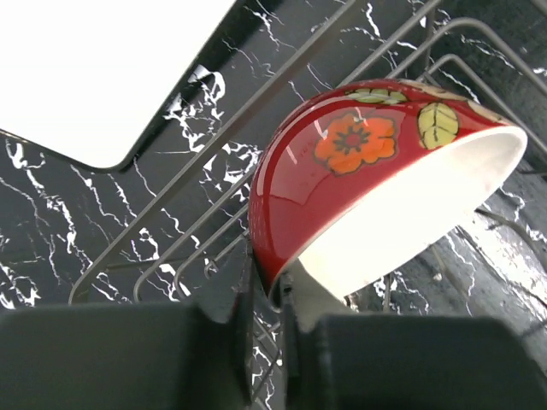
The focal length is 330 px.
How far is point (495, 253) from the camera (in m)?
0.204
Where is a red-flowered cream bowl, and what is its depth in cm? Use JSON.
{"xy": [342, 162], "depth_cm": 10.6}
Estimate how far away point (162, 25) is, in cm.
22.0
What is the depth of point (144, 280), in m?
0.285
